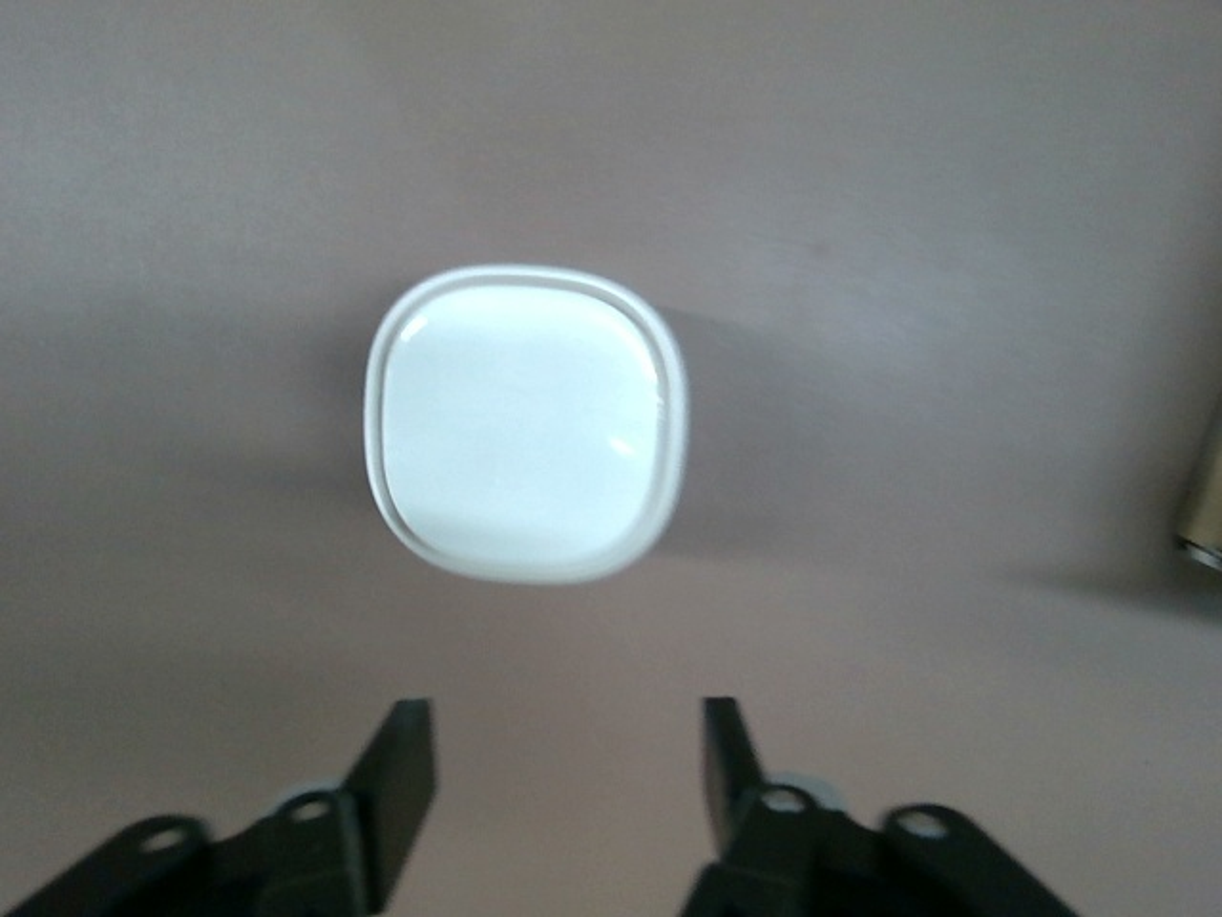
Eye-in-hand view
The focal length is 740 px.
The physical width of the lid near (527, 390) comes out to 13.1 cm.
